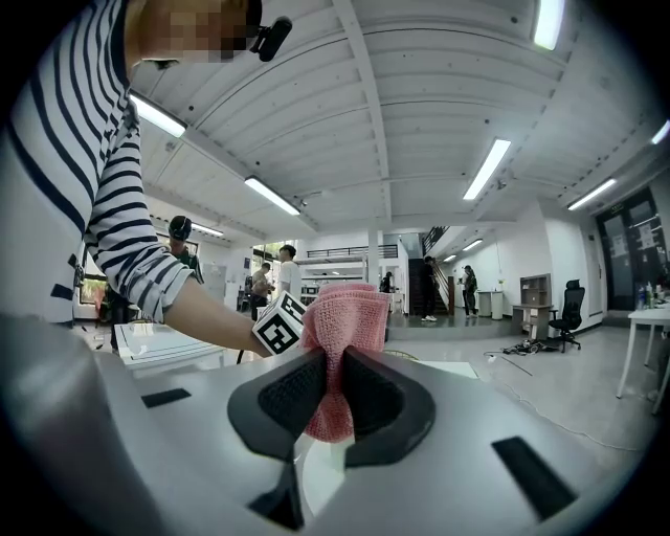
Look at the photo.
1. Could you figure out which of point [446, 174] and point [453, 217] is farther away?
point [453, 217]
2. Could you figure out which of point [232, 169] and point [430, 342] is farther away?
point [430, 342]
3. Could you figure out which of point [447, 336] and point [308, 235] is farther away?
point [308, 235]
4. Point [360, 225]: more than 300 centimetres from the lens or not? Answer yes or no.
yes
